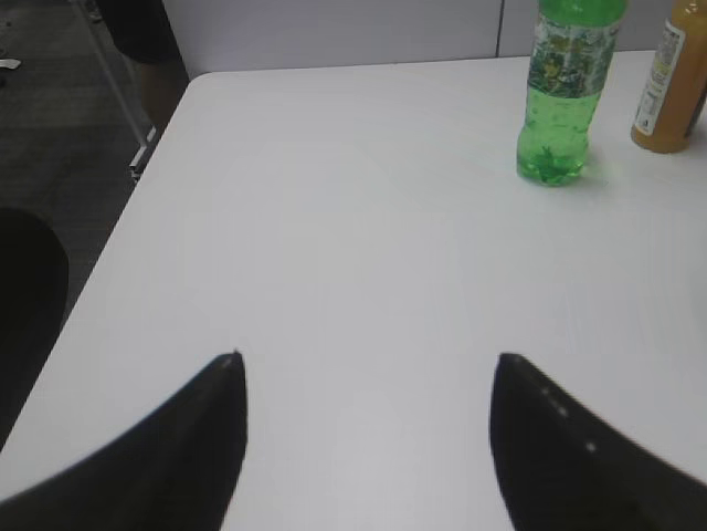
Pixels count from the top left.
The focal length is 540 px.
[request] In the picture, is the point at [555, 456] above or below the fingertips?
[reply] Below.
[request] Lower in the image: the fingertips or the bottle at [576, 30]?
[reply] The fingertips.
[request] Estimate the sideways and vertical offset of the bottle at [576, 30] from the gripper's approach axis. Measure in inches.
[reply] Right by 5.6 inches; up by 3.2 inches.
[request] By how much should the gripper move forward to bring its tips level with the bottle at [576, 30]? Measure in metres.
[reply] 0.294 metres.
